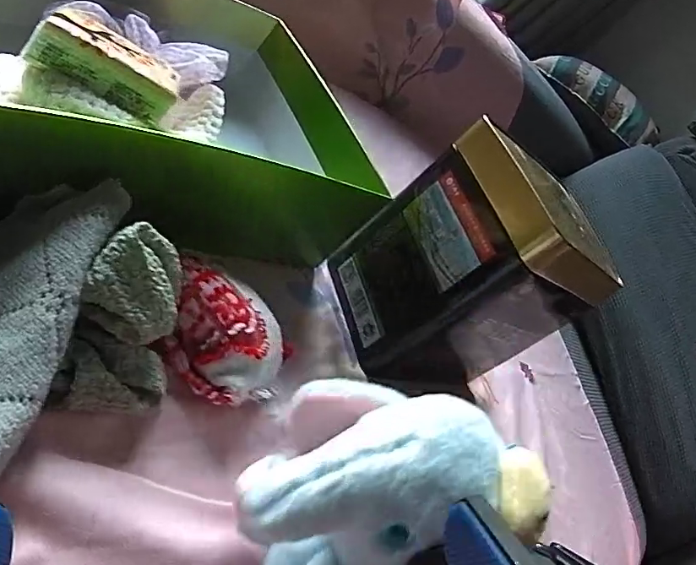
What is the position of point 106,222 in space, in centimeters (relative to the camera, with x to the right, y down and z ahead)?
(-8.7, -2.4, 17.5)

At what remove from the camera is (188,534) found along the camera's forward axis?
0.172 m

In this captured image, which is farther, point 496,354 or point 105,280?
point 496,354

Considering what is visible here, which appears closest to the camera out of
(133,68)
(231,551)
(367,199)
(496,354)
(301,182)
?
(231,551)

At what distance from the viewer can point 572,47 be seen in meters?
1.321

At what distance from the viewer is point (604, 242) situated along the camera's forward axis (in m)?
0.851

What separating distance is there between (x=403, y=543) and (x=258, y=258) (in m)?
0.200

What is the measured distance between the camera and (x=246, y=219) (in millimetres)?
258

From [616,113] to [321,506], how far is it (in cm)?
119.2

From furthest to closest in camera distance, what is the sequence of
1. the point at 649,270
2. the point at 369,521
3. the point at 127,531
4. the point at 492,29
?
1. the point at 649,270
2. the point at 492,29
3. the point at 127,531
4. the point at 369,521

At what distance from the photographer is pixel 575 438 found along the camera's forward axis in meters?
0.539

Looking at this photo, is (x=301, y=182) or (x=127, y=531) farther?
(x=301, y=182)

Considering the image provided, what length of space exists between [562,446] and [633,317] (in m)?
0.415

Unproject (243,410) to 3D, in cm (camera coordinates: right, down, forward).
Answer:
(-4.7, 5.8, 22.6)

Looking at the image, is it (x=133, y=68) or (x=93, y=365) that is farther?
(x=133, y=68)

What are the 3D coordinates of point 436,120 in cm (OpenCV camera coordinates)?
(13.2, -23.1, 71.0)

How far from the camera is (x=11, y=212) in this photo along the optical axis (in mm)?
179

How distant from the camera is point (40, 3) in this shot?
0.269 metres

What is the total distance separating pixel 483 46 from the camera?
683 millimetres

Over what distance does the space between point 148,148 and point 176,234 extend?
6.4 centimetres

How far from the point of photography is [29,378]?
138 mm

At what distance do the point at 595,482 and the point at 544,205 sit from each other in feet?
1.396

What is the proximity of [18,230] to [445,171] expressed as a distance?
22.2 cm
